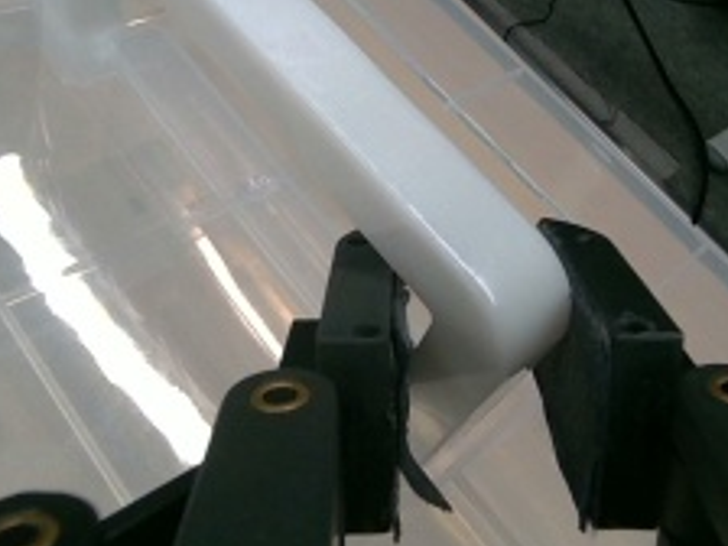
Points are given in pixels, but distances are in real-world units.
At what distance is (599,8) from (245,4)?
1.593 metres

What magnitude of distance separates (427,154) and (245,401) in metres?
0.041

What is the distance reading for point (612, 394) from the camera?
0.246 ft

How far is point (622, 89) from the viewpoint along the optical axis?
139.0 cm

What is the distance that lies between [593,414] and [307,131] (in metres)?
0.051

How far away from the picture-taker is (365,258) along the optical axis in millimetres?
96

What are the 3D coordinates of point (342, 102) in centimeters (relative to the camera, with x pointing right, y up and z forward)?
(-0.3, 2.3, 9.4)

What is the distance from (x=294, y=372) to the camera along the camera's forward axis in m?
0.075

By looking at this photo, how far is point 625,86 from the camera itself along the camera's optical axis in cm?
139.8

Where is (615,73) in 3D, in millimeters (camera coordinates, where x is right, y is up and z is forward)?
(523, 415, 1410)

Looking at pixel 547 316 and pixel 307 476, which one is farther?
pixel 547 316

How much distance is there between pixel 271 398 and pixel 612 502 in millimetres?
40

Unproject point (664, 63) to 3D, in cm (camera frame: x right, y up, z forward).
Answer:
(64.3, 44.8, 144.3)

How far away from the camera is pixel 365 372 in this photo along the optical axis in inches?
3.04

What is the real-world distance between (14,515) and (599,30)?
62.89 inches

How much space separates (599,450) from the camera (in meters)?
0.078

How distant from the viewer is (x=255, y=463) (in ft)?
0.208

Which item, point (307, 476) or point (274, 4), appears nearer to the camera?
point (307, 476)

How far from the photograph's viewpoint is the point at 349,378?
7.8 centimetres
